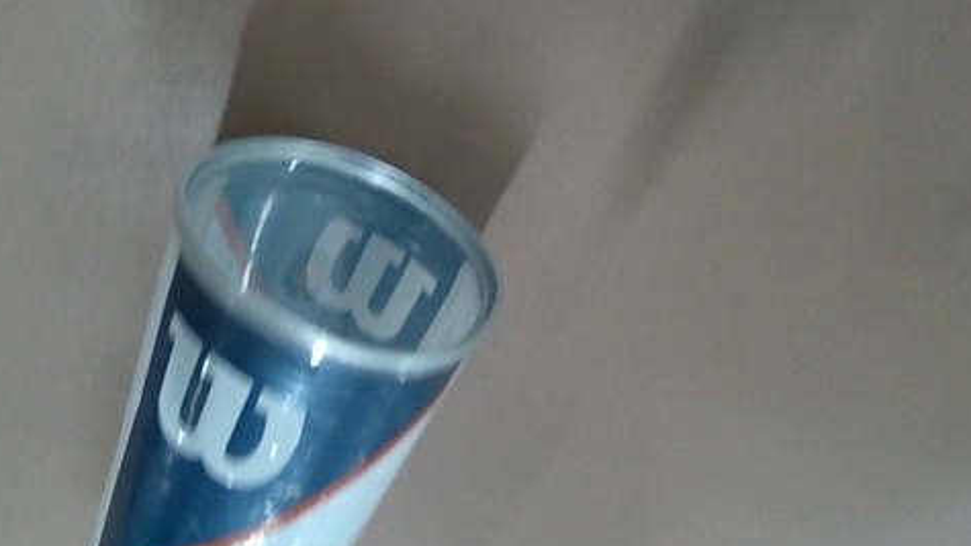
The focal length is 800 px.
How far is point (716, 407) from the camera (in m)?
0.263
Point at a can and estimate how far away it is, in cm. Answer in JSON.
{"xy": [328, 293], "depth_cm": 22.7}
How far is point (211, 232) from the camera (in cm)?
16.9
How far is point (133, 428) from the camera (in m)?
0.189
